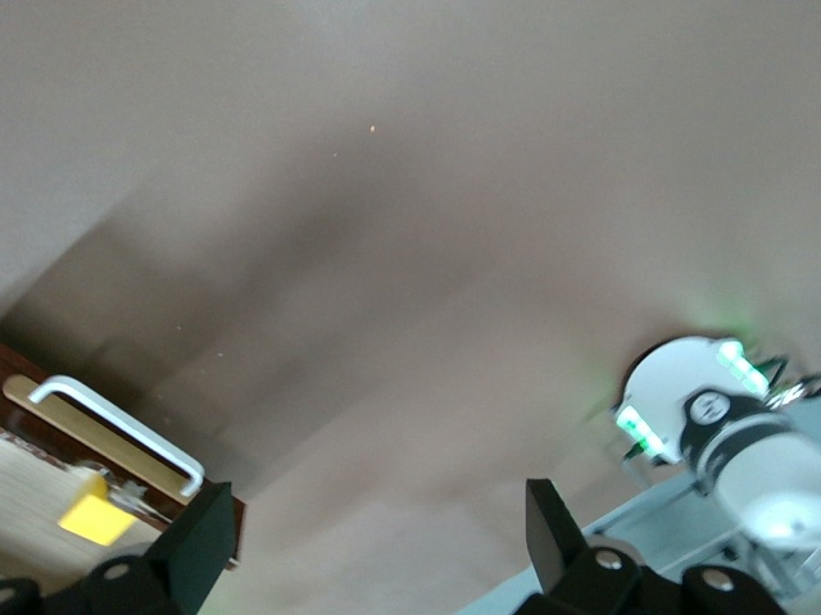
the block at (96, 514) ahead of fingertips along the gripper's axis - 10.7 in.
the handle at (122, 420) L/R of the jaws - Left.
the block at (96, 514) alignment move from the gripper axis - 10.9 in left and 6.3 in down.
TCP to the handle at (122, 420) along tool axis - 10.5 in.
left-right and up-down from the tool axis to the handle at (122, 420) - 9.6 in left and 2.8 in down.
